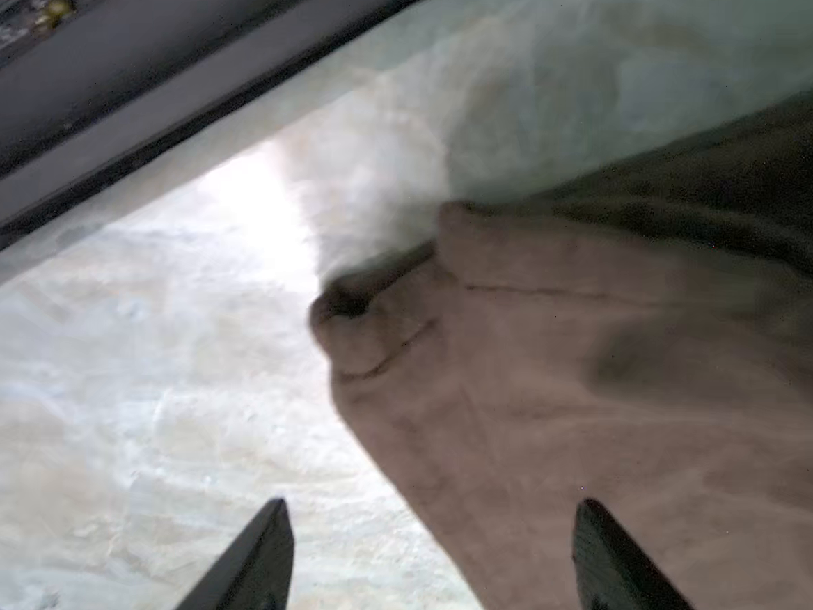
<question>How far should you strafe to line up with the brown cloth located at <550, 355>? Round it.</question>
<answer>Right: 0.03 m.</answer>
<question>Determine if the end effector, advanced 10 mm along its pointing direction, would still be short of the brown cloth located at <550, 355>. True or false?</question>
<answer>True.</answer>
